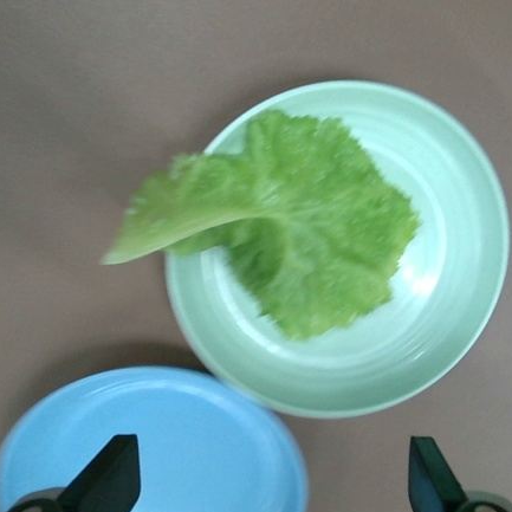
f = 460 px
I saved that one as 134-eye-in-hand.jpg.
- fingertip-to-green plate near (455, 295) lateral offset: 107 millimetres right
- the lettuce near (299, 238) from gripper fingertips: 130 millimetres
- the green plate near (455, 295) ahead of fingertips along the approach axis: 132 millimetres
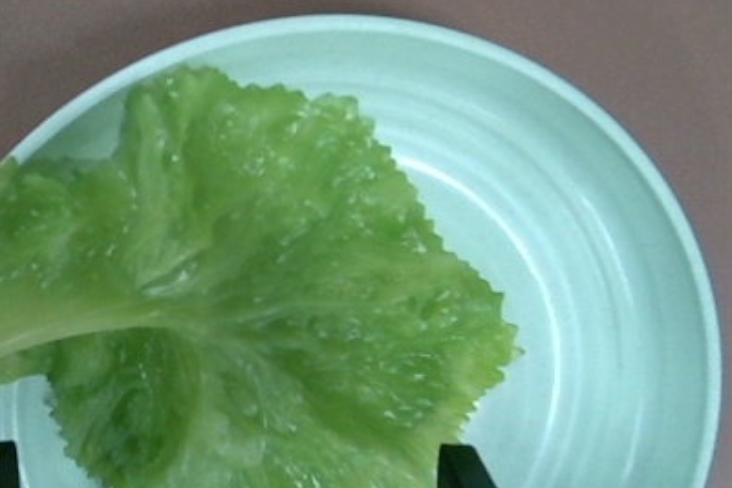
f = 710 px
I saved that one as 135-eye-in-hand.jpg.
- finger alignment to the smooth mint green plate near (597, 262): 93 millimetres right and 49 millimetres up
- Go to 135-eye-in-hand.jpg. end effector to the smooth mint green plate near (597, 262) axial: 20 millimetres
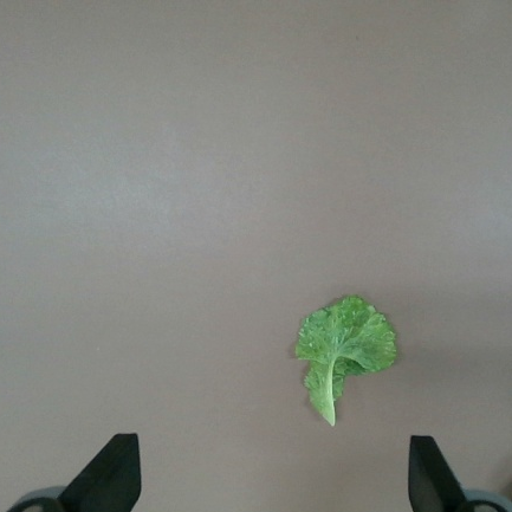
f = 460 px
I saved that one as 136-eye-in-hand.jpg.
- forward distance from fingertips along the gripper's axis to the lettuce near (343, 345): 434 millimetres
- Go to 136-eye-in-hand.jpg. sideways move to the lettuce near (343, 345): 63 millimetres right
